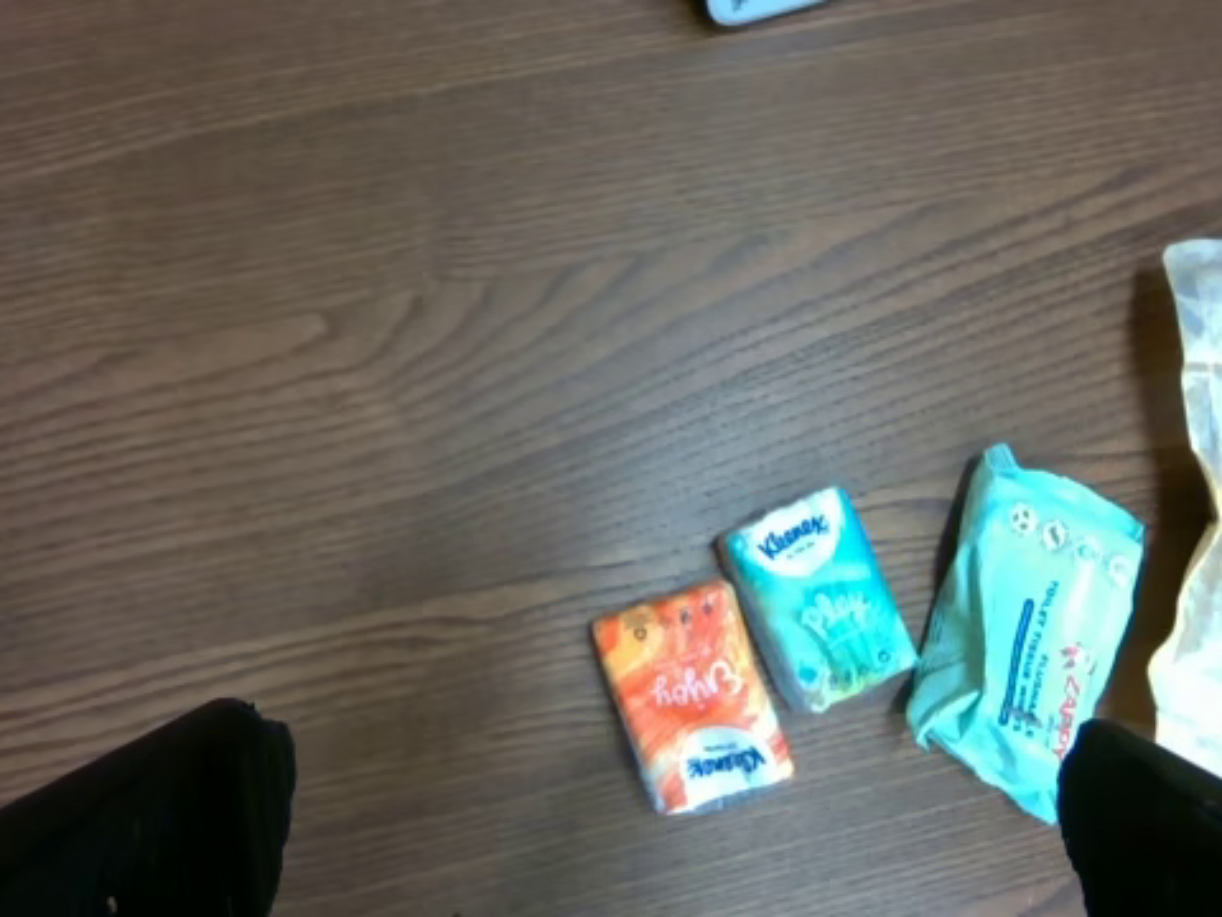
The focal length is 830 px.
- If this photo were flipped top to bottom, which half would the teal wipes pack near (1037,594) appear in, left or right?
- Right.
- If the photo were cut vertically halfway between the orange tissue pack near (675,648) and the teal wipes pack near (1037,594), would the teal wipes pack near (1037,594) be on the right or left piece?
- Right.
